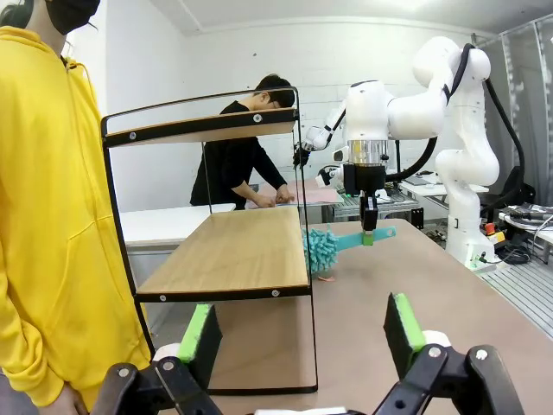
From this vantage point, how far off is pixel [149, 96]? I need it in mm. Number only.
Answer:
2324
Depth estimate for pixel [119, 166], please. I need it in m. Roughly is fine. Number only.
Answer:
1.85
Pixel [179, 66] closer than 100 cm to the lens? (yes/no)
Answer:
No.
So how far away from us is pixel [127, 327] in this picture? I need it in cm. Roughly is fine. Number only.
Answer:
55
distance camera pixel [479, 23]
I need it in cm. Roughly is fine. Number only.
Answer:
271
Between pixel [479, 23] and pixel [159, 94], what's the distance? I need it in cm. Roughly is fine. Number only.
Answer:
377
